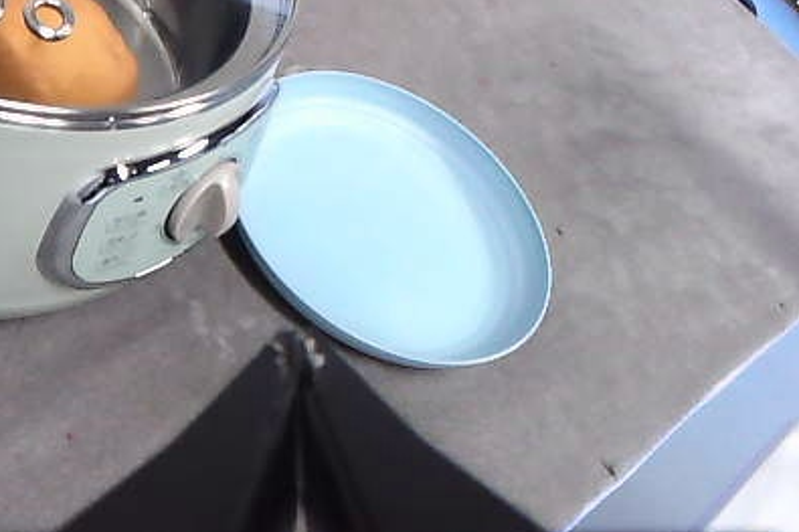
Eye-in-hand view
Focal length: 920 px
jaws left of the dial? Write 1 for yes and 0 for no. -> 0
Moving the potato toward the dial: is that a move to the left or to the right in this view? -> right
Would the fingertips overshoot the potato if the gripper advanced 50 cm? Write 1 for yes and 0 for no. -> 1
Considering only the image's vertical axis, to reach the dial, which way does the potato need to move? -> down
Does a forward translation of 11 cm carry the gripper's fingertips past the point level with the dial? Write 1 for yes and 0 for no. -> 0
